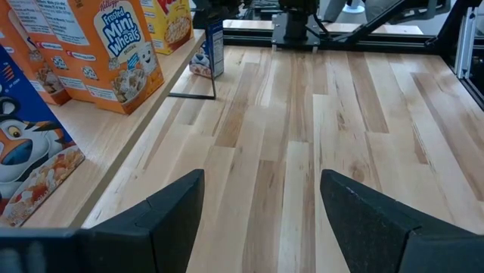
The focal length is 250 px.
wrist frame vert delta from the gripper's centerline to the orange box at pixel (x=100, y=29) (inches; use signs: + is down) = -2.9
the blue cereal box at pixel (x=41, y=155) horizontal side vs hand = left
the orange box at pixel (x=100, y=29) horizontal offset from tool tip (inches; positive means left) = 5.3
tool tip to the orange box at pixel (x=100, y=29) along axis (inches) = 5.1
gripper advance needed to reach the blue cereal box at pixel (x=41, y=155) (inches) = 2.8
